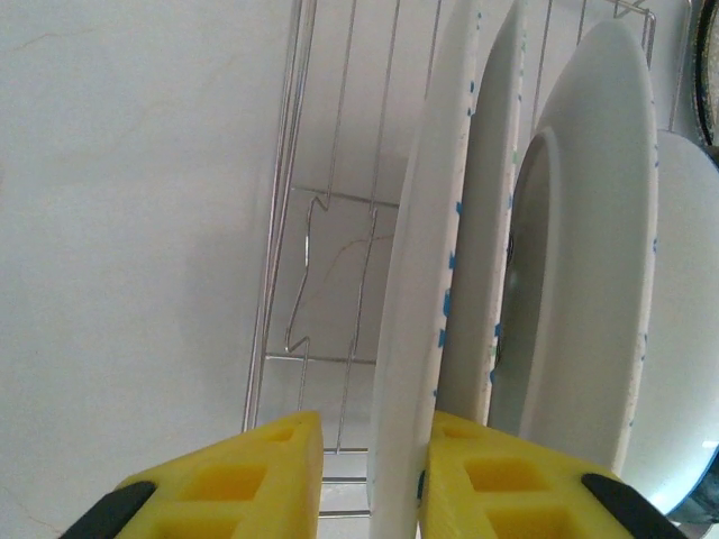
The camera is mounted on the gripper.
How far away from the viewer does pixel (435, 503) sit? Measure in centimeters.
Roughly 6.7 centimeters from the viewpoint.
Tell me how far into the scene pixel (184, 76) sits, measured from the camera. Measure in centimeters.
The camera is 27.6 centimeters from pixel (184, 76).
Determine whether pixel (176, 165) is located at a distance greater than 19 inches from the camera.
no
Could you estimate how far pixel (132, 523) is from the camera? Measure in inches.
That's 2.2 inches.
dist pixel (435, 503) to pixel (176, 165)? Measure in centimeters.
About 26.6 centimeters, straight-line.
